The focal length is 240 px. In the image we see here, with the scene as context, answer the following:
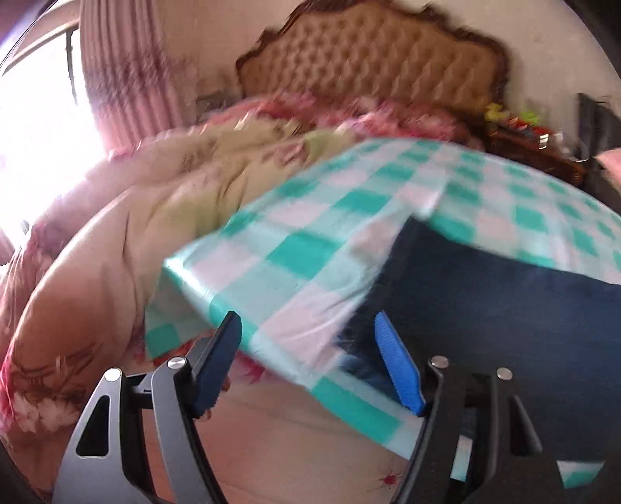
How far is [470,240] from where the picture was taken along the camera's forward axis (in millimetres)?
209

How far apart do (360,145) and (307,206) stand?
30.5 cm

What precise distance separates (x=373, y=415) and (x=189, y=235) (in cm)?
34.6

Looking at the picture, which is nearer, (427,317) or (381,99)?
(427,317)

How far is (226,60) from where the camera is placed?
1.545m

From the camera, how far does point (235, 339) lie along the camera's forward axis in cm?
10.3

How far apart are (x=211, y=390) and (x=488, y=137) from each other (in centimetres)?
129.1

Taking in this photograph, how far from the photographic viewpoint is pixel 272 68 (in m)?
1.447

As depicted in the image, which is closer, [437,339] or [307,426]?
[437,339]

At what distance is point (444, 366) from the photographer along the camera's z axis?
0.069 meters

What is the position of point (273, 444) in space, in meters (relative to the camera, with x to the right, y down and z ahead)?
(-0.038, 0.203, 0.195)

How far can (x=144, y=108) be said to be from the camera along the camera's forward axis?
1390 millimetres

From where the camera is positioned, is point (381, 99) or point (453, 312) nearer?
point (453, 312)

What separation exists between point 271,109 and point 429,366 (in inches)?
45.53

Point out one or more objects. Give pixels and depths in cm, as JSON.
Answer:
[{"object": "quilt", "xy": [116, 216], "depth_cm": 29.2}, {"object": "checked sheet", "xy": [294, 248], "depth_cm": 22.6}, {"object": "pants", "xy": [504, 294], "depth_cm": 14.5}]

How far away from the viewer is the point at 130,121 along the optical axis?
134.7 centimetres

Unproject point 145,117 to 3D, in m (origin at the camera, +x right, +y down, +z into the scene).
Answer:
(-1.406, -1.183, 1.436)

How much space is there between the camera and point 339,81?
129.9 cm
